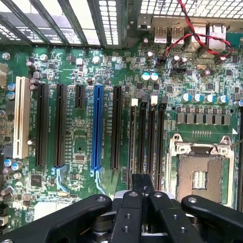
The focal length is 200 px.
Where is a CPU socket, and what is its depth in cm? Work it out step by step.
Position in the image: (199, 174)
Edge pixels: (177, 169), (234, 171)
Span in the image = sqrt((234 - 177)**2 + (171 - 169)**2) = 57 px
Real span ~ 6.5 cm
Distance = focal length * real span / span in the image = 200 * 6.5 / 57 = 22.8 cm
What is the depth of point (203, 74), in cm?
21.5
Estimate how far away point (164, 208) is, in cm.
9.7
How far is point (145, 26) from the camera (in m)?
0.198
